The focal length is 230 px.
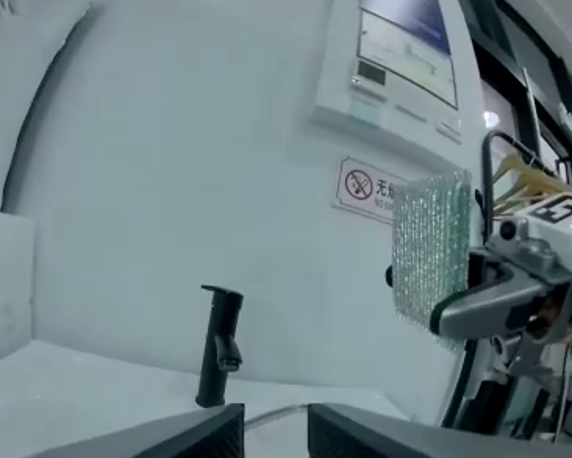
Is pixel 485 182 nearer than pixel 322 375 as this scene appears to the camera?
No

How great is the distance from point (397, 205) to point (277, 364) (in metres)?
0.361

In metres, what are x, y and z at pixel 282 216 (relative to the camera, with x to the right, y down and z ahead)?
(-0.007, -0.024, 0.459)

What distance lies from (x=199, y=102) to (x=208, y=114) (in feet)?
0.124

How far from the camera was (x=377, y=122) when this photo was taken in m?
0.482

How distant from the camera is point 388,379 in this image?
0.435 metres

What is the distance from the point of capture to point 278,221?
456 mm

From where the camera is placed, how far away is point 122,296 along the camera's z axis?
36.9cm

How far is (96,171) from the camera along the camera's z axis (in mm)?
402

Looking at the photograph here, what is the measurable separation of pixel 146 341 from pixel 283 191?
387 mm

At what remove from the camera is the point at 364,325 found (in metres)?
0.450

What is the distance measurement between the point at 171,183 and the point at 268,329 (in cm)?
33.1

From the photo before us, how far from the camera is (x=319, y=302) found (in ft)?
1.446

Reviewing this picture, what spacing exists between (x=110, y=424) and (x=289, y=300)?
351 millimetres

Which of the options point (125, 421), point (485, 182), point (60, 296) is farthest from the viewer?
point (485, 182)

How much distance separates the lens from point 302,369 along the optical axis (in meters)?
0.406

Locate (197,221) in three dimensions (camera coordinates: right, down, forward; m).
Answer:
(-0.162, -0.019, 0.426)

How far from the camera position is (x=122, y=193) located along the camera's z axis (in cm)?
40.6

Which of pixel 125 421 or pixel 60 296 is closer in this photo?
pixel 125 421

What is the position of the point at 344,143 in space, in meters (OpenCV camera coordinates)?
(0.125, -0.189, 0.516)

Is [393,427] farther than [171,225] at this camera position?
No

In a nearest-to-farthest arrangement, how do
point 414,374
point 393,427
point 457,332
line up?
1. point 393,427
2. point 457,332
3. point 414,374

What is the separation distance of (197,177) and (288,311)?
308mm
